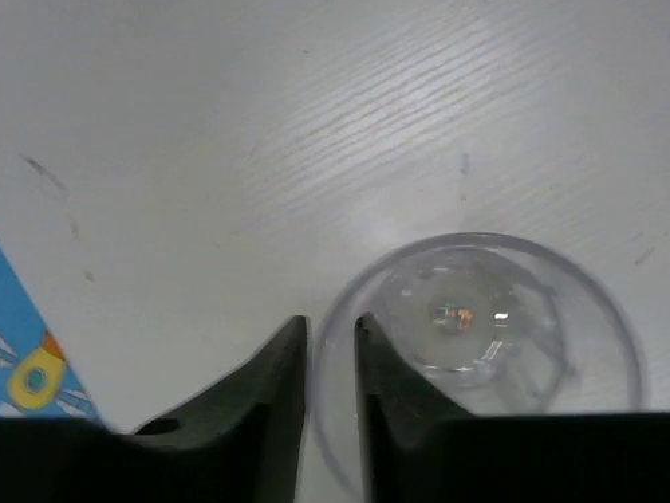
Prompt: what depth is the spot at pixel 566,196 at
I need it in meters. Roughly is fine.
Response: About 0.21 meters.

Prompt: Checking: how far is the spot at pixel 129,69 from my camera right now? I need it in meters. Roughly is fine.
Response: It's about 0.23 meters away.

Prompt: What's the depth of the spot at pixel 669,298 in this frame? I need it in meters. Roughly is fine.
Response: 0.21 meters, roughly.

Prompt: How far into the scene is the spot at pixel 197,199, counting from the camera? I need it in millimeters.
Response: Estimated at 229 millimeters.

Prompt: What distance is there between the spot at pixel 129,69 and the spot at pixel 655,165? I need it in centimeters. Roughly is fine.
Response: Roughly 22 centimeters in a straight line.

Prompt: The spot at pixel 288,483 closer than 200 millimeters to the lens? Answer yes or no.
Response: Yes

